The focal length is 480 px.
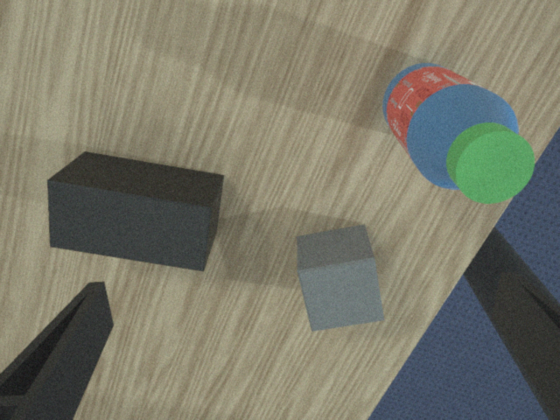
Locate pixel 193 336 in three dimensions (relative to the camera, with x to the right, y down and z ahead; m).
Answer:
(-0.068, 0.100, 0.375)

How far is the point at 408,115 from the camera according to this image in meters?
0.232

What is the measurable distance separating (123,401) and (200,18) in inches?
12.47

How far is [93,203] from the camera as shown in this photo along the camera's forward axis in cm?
26.9

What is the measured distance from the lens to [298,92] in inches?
11.53

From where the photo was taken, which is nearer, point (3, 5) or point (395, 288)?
point (3, 5)

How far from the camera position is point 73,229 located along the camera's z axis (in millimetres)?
277

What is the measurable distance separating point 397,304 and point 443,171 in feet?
0.573

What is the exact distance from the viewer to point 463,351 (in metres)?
1.187

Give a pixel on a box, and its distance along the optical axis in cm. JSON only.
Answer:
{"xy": [135, 210], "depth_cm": 27.0}

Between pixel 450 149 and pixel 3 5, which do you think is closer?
pixel 450 149

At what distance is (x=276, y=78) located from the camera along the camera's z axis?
0.290m

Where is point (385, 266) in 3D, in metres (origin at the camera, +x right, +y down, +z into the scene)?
(0.076, 0.041, 0.343)

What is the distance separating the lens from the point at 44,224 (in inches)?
13.27

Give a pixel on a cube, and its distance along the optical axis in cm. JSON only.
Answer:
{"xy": [339, 278], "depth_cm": 29.2}

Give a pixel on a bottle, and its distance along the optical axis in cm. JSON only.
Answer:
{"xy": [458, 133], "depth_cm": 19.6}

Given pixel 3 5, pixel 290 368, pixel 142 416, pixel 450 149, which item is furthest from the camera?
pixel 142 416

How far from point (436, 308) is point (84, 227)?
0.253m

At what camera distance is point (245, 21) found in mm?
277

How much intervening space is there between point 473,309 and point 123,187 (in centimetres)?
105.2
